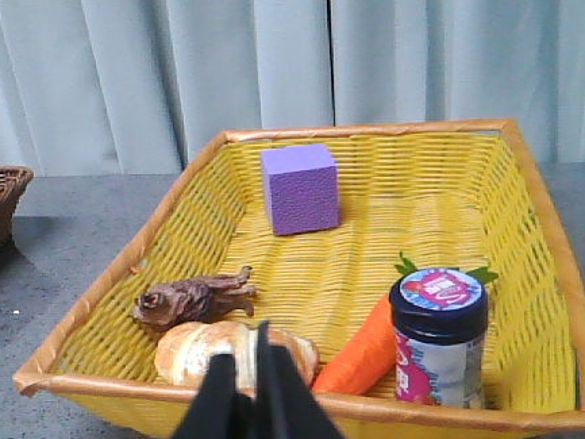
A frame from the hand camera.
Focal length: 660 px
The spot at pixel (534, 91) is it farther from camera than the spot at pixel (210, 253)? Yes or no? Yes.
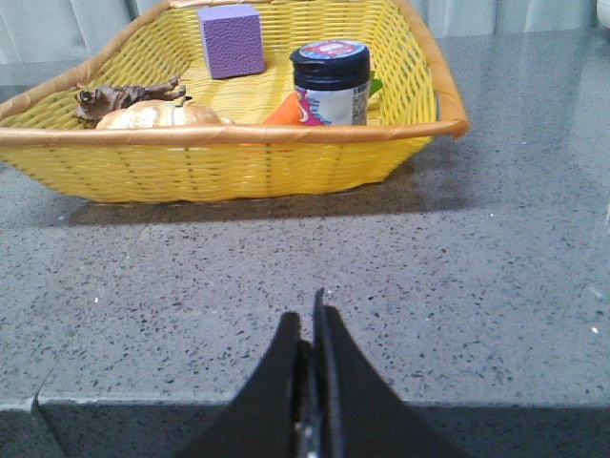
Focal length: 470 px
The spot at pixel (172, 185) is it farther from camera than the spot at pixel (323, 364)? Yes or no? Yes.
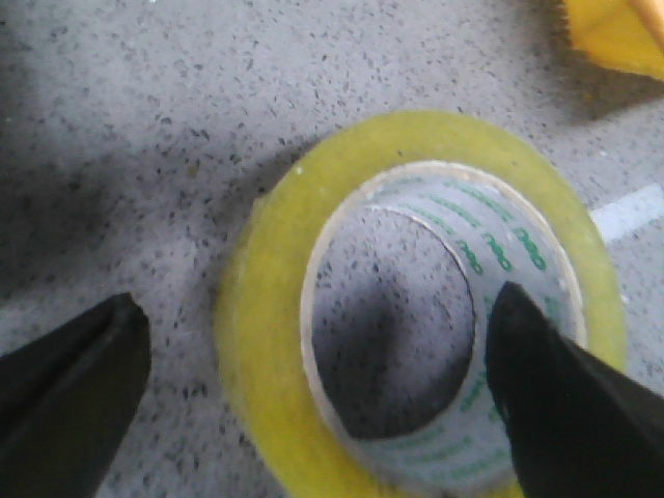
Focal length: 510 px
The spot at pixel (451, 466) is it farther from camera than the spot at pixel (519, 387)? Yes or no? Yes.
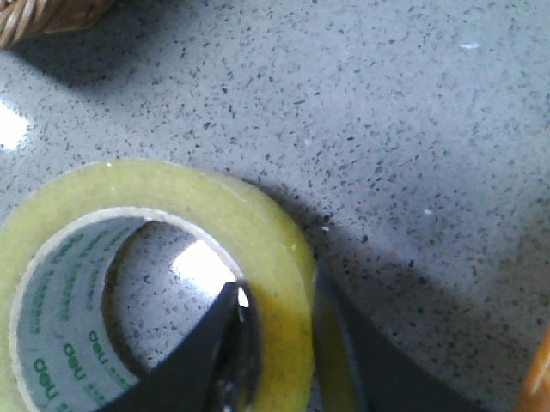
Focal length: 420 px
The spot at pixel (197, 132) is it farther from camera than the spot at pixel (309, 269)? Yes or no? Yes.
